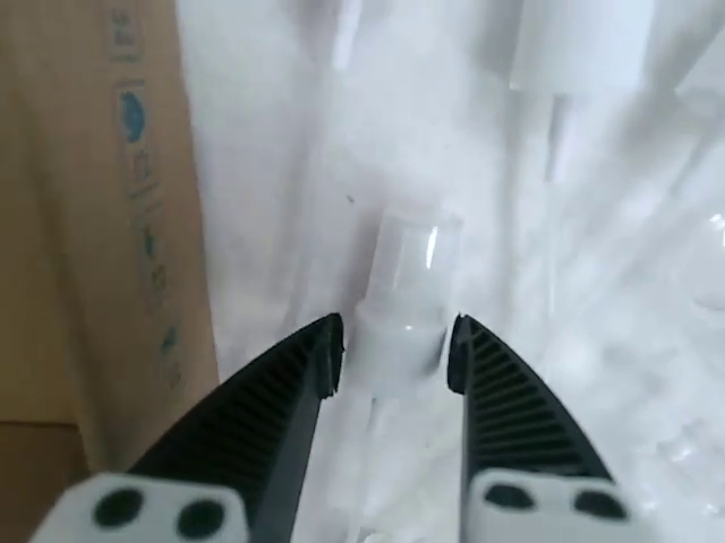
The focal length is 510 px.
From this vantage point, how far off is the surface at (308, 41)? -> That's 10.8 centimeters.
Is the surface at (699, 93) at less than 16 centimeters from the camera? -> Yes
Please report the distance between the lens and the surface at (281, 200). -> Roughly 12.1 centimeters.
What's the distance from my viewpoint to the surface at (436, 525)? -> 15.9 centimeters.
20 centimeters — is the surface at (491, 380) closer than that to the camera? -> Yes
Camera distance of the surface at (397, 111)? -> 11.1 centimeters or so.
